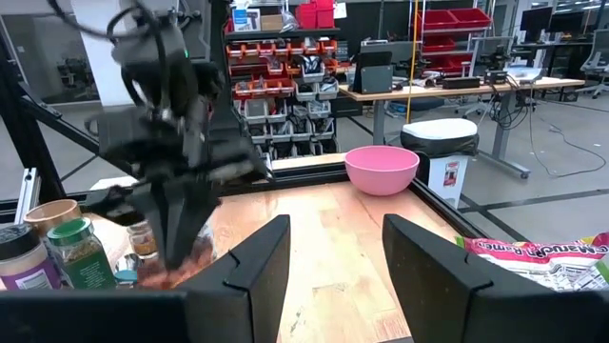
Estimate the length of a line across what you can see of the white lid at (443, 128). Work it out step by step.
Physical size: about 45.0 cm
Endpoints: (405, 132), (476, 126)
Apparent size = sqrt((476 - 405)^2 + (132 - 126)^2) = 71 px
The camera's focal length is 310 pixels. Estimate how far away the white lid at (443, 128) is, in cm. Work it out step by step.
Distance = focal length * physical size / apparent size = 310 * 45.0 / 71 = 196.5 cm
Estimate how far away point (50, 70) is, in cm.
475.9
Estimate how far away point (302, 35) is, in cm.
207.7
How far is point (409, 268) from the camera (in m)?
0.084
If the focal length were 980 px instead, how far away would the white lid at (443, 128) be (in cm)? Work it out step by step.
Distance = focal length * physical size / apparent size = 980 * 45.0 / 71 = 621.1 cm
